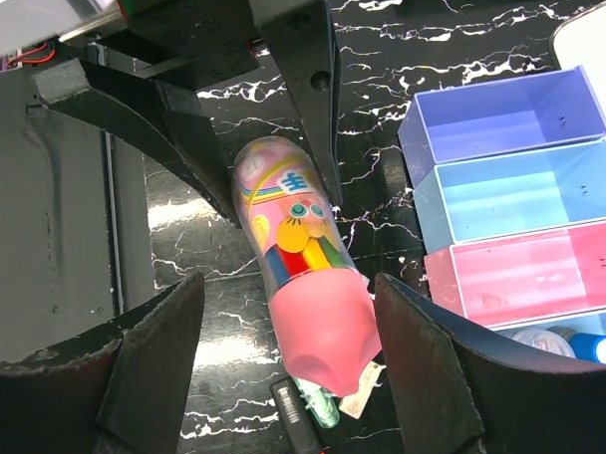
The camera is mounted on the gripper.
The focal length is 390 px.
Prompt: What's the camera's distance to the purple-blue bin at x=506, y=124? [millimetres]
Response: 436 millimeters.

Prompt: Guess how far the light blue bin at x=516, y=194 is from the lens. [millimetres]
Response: 419 millimeters.

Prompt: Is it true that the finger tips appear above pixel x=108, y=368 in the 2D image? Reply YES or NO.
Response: YES.

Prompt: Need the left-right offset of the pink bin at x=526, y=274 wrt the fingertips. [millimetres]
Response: Right by 247 millimeters.

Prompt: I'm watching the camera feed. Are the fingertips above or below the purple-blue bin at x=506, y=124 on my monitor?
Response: Below.

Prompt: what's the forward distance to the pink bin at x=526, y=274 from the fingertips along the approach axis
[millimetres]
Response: 144 millimeters.

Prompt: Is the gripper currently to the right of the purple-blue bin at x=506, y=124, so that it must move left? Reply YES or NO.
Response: NO.

